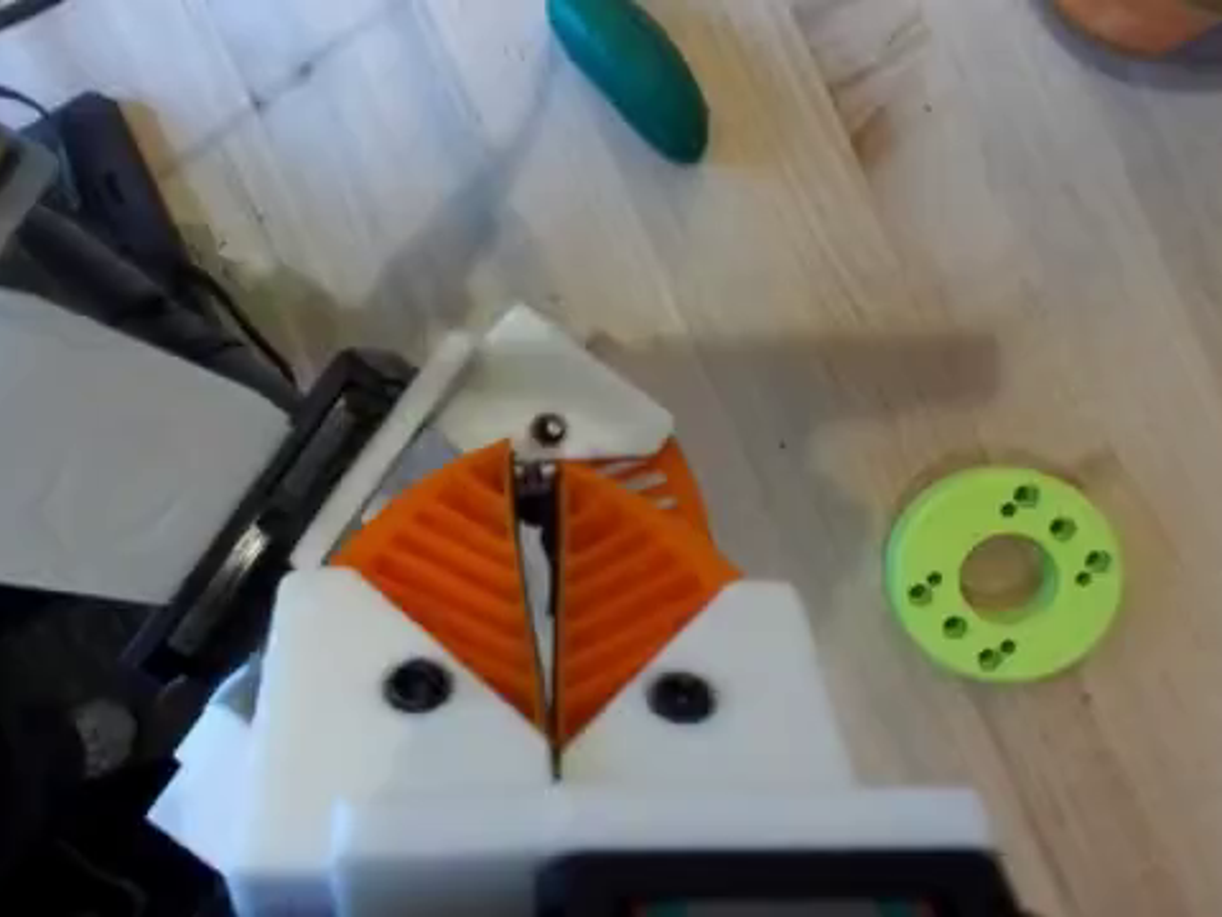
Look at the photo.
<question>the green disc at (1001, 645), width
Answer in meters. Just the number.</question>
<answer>0.091</answer>
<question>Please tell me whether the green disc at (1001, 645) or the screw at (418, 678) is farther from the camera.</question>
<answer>green disc</answer>
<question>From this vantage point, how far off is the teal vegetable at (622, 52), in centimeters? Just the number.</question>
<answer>37.6</answer>
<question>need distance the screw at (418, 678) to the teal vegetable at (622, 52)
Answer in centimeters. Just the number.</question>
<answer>30.8</answer>
